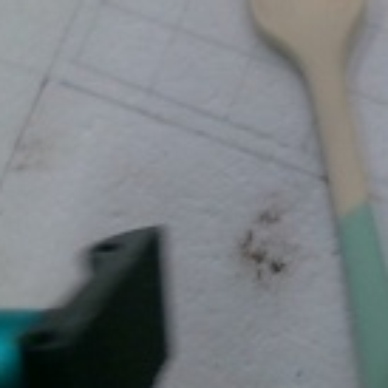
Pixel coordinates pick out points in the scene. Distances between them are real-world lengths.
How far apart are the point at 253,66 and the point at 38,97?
6.3 centimetres

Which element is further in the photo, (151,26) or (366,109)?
(151,26)

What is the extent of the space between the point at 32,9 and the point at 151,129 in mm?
52

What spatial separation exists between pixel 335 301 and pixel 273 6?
3.30 inches

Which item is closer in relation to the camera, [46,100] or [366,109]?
[366,109]

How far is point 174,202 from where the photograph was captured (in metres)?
0.174

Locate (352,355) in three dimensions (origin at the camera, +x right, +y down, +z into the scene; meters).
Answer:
(0.041, 0.042, 0.154)

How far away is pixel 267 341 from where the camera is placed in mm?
161

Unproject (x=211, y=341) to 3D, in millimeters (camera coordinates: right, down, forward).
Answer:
(5, 39, 164)

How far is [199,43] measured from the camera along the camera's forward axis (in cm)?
18.0

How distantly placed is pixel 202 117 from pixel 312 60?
34 millimetres

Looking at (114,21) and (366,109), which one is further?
(114,21)

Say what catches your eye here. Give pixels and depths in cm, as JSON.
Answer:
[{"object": "brush", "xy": [355, 225], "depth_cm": 16.0}]

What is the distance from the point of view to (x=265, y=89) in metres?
0.173

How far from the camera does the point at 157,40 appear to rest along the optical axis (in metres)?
0.184

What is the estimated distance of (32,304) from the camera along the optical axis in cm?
17.9

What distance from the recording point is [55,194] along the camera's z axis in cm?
18.3

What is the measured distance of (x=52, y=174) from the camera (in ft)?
0.605
